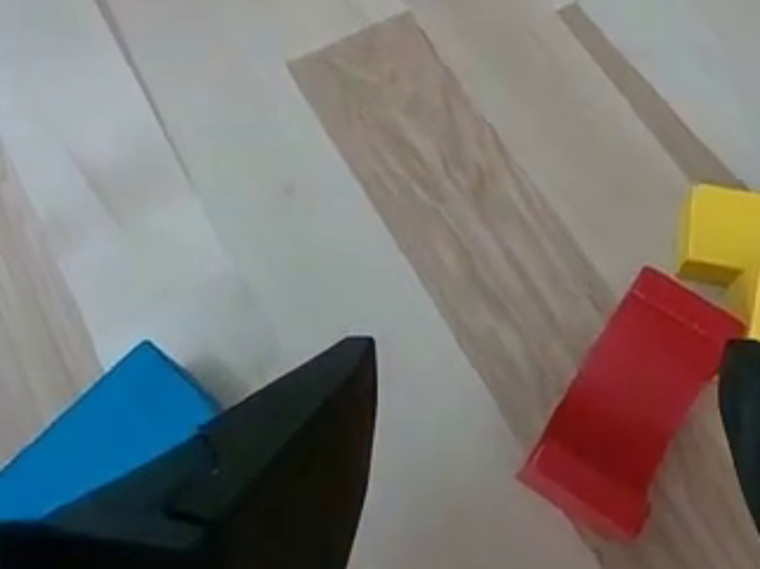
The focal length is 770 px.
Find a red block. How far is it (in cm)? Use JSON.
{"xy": [626, 400], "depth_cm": 20.3}
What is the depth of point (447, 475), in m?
0.203
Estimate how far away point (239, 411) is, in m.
0.078
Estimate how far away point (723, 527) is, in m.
0.201
